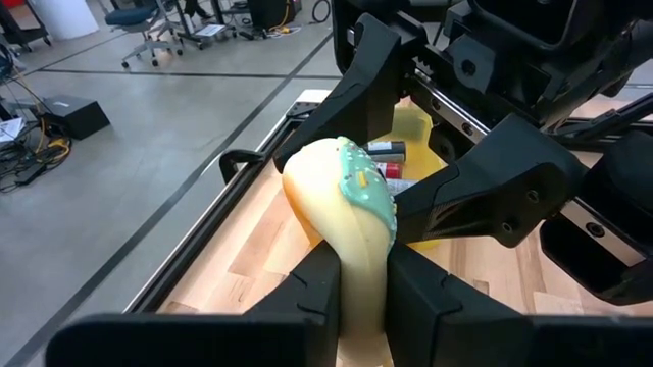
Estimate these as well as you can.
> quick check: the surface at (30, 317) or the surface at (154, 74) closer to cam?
the surface at (30, 317)
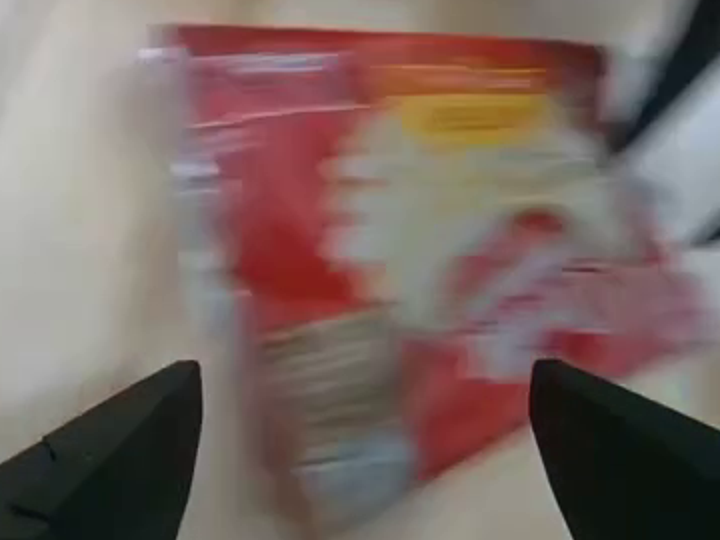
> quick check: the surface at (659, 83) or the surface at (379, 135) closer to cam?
the surface at (379, 135)
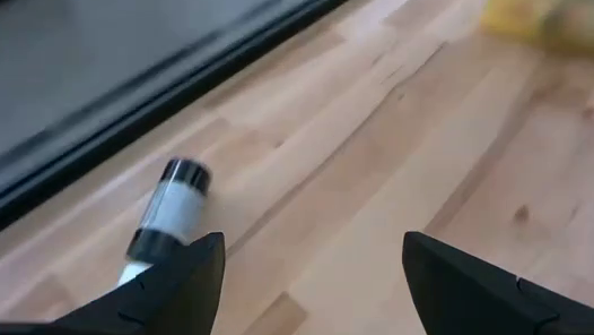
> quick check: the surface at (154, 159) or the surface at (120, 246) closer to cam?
the surface at (120, 246)
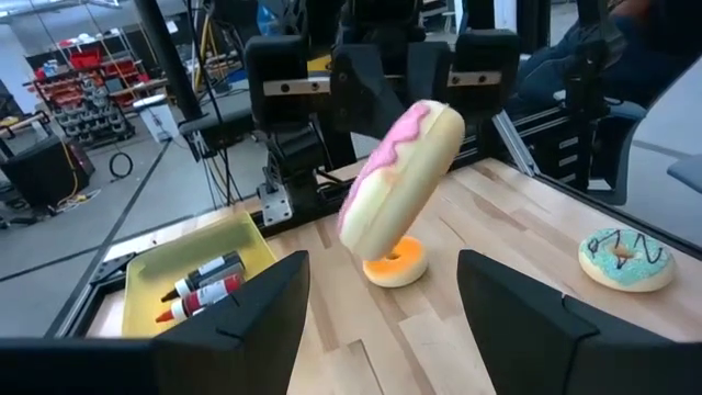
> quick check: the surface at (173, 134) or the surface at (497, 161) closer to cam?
the surface at (497, 161)
